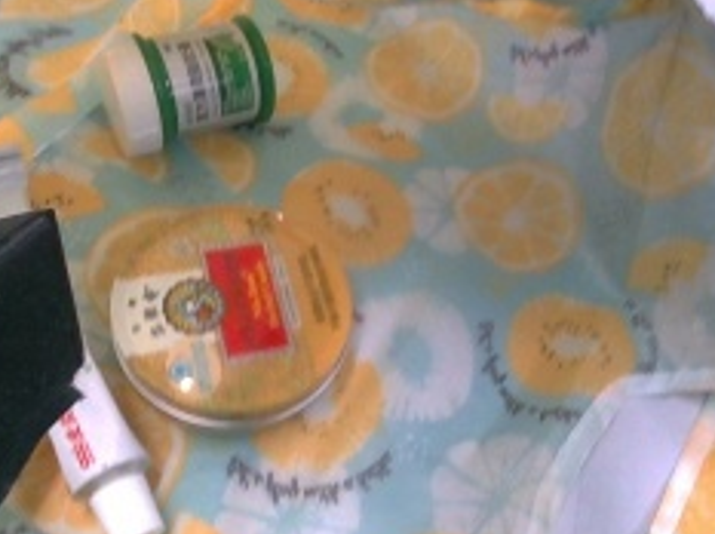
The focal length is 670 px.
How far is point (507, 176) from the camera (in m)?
0.265
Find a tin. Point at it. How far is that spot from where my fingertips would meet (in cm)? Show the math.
Where the fingertips would meet: at (388, 269), depth ≈ 10.8 cm
Tin: at (231, 314), depth ≈ 19.3 cm
Ahead = object depth - fingertip depth = 19.3 - 10.8 = 8.5 cm
Right of the fingertips ≈ -4.2 cm
Down from the fingertips ≈ 0.9 cm
Straight-line distance = √(ahead² + right² + down²) = √(8.5² + (-4.2)² + 0.9²) = 9.5 cm
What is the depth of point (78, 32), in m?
0.265
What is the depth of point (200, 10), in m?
0.284
